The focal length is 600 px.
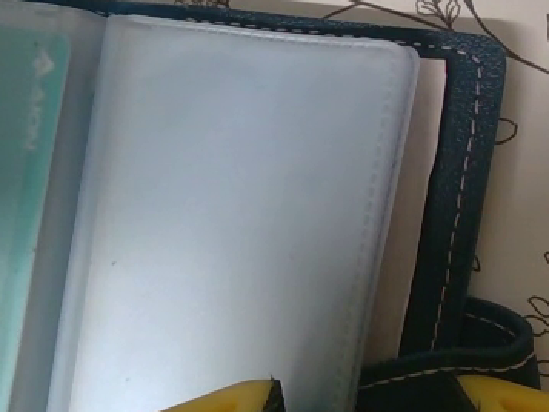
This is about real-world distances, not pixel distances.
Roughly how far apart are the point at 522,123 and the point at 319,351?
4.8cm

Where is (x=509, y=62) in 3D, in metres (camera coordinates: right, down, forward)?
(0.038, -0.023, 0.092)

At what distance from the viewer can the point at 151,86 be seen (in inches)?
4.23

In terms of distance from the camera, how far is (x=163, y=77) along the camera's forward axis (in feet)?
0.349

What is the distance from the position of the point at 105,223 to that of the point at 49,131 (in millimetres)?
20

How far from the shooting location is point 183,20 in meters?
0.108

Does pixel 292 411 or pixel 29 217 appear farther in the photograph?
pixel 29 217

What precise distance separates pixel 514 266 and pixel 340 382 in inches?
1.29

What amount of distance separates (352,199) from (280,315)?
0.022 metres

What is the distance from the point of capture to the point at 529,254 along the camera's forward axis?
3.60 inches

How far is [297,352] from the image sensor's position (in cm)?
9.5

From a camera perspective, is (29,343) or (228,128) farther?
(29,343)

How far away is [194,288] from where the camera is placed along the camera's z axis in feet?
0.340

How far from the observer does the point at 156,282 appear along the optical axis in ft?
0.352

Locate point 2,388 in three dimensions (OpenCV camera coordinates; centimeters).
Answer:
(-5.1, 3.4, 12.2)

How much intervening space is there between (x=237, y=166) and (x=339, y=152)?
0.058ft

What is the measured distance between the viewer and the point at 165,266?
0.106 m

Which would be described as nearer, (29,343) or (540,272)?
(540,272)

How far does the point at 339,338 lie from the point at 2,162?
0.073 meters

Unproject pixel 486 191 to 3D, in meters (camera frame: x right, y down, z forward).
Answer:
(0.034, -0.002, 0.094)

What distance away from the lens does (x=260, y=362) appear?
98 millimetres
